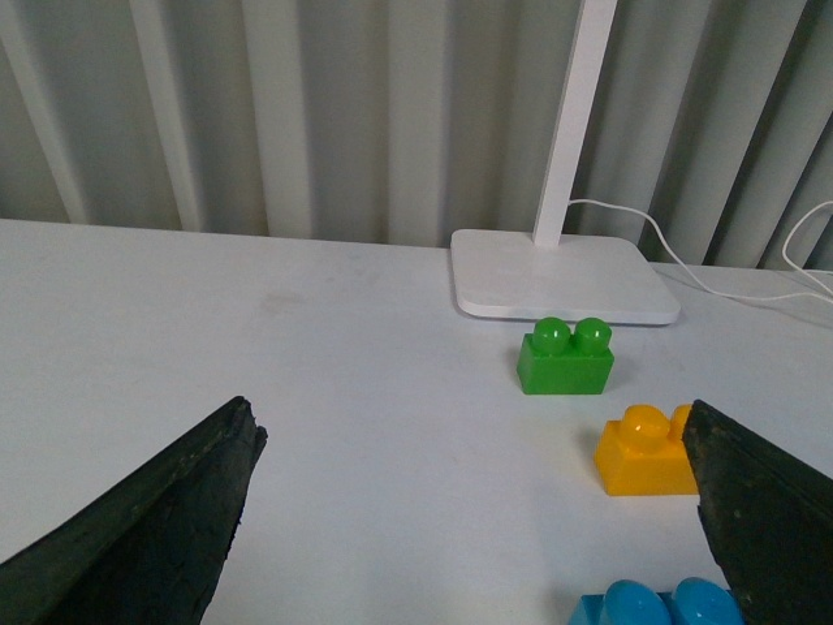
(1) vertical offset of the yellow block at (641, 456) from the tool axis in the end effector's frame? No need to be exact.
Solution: Down: 6 inches.
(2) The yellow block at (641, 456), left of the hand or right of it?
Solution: Right.
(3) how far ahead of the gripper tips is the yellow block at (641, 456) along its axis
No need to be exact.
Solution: 6 inches.
